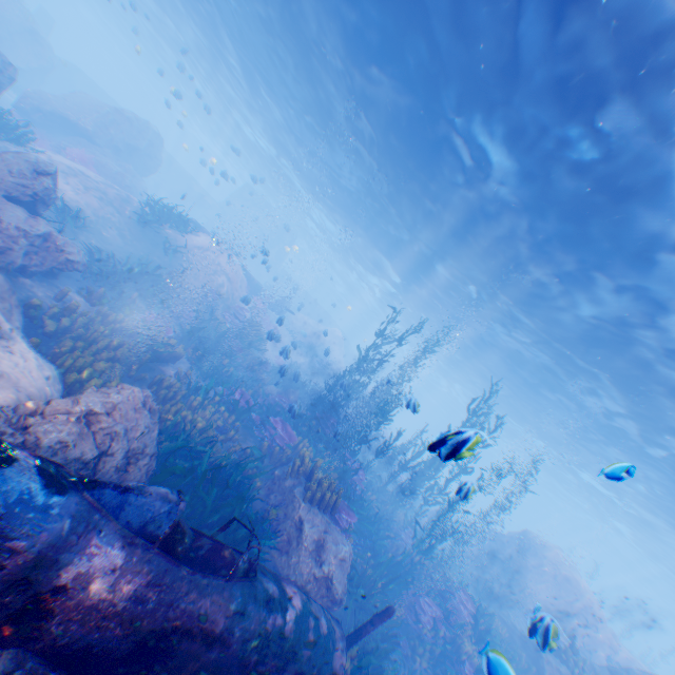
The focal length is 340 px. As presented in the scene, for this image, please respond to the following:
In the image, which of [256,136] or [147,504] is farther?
[256,136]

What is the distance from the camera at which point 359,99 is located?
15242 millimetres

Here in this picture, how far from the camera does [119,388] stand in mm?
5145

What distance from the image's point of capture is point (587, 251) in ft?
37.9

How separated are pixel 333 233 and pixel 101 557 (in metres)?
36.9

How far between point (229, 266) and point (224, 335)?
5.00 metres

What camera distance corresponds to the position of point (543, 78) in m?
8.53

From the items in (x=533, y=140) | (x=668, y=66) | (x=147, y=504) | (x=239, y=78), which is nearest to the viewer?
(x=147, y=504)

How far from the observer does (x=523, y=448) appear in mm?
43969

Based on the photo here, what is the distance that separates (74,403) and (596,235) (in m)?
14.0

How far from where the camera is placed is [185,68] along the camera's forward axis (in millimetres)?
22344

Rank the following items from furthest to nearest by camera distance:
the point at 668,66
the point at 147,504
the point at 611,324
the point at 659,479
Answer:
the point at 659,479
the point at 611,324
the point at 668,66
the point at 147,504

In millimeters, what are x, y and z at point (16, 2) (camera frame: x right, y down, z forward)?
(-24904, -25967, 26172)

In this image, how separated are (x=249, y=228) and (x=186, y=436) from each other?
4079 cm

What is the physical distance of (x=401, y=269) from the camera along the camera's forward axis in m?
28.4

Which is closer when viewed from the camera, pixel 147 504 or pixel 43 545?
pixel 43 545

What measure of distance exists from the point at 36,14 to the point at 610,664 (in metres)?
66.5

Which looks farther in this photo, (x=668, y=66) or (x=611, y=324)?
(x=611, y=324)

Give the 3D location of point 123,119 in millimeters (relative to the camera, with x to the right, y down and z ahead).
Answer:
(-14466, -14751, 22859)

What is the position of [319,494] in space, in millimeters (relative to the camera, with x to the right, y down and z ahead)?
(-446, 3785, 8156)

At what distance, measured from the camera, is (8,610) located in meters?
2.38

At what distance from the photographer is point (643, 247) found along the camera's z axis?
9836mm

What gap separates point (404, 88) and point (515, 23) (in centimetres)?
505
